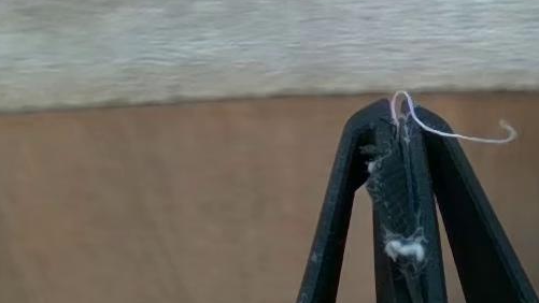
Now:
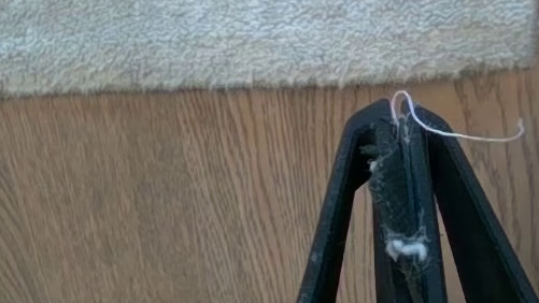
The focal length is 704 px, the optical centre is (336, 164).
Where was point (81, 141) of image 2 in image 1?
[249, 146]
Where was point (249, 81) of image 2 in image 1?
[437, 85]
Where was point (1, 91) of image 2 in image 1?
[173, 96]
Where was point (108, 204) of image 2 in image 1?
[270, 210]
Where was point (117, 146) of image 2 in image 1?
[286, 151]
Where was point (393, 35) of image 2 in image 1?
out of view
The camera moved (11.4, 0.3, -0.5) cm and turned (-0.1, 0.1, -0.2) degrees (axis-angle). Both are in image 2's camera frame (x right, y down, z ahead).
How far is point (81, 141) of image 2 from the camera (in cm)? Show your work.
Same point in image 1: (249, 146)
Lens distortion: small
Corrected for the turn = (249, 146) rotated by (0.1, -0.1, 0.2) degrees = (248, 144)
Parallax in x = 248 - 81 = 167 px
Pixels from centre = 248 - 336 = -88 px
Depth = (focal length × move right - pixels from centre × move ahead) / parallax = (704 × 11.4 - (-88) × (-0.5)) / 167 = (8025.6 - 44) / 167 = 7981.6 / 167 = 47.8 cm
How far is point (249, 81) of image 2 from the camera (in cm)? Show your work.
Same point in image 1: (437, 85)
Lens distortion: small
Corrected for the turn = (437, 85) rotated by (0.1, -0.1, 0.2) degrees = (436, 84)
Parallax in x = 436 - 249 = 187 px
Pixels from centre = 436 - 336 = 100 px
Depth = (focal length × move right - pixels from centre × move ahead) / parallax = (704 × 11.4 - 100 × (-0.5)) / 187 = (8025.6 - (-50)) / 187 = 8075.6 / 187 = 43.2 cm
